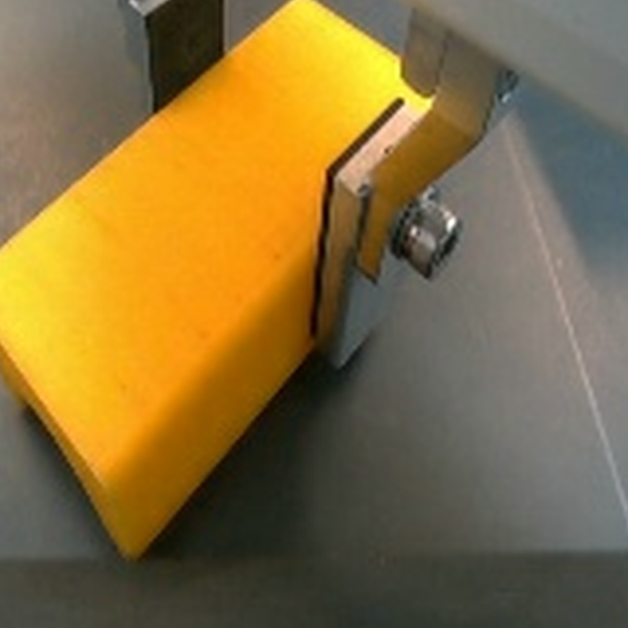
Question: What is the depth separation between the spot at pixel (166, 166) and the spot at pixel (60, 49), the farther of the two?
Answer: 7.3 cm

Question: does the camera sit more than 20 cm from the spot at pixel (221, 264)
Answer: no

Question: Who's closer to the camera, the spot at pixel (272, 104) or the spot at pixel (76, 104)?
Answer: the spot at pixel (272, 104)

